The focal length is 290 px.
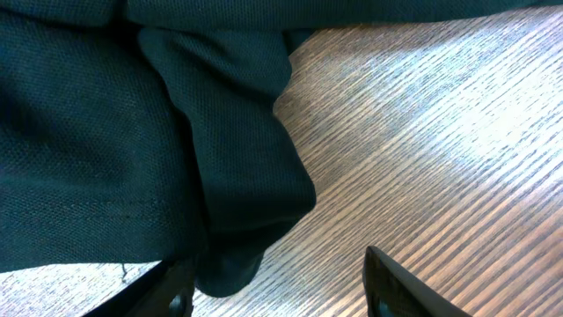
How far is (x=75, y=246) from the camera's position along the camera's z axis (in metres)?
0.09

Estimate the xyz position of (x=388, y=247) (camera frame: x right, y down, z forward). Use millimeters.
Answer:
(49, 40, 130)

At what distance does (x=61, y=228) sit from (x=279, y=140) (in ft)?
0.24

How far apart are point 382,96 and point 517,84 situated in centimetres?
6.8

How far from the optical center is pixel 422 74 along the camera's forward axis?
12.3cm

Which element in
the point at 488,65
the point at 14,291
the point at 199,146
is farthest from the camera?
the point at 488,65

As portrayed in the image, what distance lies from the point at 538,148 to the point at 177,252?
0.17 meters

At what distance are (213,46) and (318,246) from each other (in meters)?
0.09

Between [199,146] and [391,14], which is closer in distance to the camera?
[199,146]

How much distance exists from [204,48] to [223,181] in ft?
0.14

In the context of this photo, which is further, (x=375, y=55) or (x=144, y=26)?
(x=375, y=55)

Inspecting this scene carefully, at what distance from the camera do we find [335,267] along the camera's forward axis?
127 mm

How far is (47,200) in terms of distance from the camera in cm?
8.4

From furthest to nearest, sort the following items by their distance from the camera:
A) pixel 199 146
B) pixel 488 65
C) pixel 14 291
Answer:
pixel 488 65 → pixel 14 291 → pixel 199 146

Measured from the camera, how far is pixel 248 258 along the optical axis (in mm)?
99

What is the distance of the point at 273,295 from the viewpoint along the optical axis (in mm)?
124

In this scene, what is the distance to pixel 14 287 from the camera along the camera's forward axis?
107mm

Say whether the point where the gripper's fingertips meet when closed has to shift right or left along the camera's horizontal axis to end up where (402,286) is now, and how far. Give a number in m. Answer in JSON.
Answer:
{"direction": "right", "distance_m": 0.029}

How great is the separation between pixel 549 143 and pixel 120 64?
0.19 metres

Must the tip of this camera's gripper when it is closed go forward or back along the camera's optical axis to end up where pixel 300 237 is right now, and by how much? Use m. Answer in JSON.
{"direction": "forward", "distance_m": 0.028}

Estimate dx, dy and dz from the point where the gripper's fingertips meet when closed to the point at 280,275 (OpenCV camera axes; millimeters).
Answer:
(0, 16, 28)

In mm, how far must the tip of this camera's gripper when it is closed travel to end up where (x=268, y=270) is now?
31

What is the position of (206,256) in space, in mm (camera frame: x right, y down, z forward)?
(-26, 33, 97)

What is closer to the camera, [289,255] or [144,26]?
[144,26]

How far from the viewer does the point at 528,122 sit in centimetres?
13.5

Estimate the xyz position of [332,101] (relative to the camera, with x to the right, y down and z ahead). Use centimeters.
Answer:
(2.1, -2.4, 11.9)

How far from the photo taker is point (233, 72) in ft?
0.30
